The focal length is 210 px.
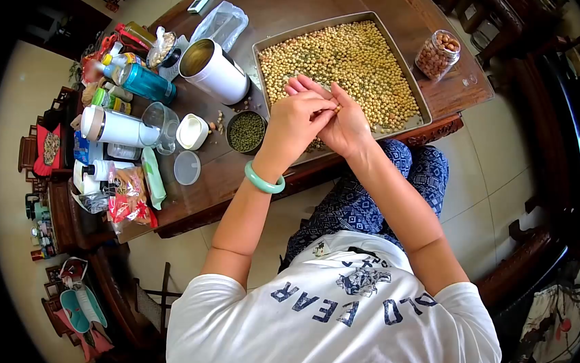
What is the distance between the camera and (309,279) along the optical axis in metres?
0.272

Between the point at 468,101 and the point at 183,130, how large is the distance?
25.48 inches

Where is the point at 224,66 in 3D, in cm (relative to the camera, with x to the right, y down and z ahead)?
(-11.7, -19.6, 31.2)

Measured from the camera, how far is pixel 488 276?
52.8 cm

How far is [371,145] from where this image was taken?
0.294 metres

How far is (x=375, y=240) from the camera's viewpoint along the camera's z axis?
1.351 ft

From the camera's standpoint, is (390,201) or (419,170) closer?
(390,201)

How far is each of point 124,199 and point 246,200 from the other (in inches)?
14.11

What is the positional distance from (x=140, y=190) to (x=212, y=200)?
211 millimetres

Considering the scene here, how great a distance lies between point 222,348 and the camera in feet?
0.514

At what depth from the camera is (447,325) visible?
0.445 feet

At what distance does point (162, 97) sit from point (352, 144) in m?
0.463

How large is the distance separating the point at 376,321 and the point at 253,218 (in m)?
0.240

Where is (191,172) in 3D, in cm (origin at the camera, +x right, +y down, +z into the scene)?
(-22.2, -1.8, 43.1)

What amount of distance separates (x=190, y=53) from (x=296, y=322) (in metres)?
0.444

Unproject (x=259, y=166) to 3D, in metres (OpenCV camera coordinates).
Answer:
(-0.043, -0.021, 0.292)

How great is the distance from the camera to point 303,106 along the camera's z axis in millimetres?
256

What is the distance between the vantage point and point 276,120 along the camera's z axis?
270 millimetres

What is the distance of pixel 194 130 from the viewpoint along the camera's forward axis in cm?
43.3
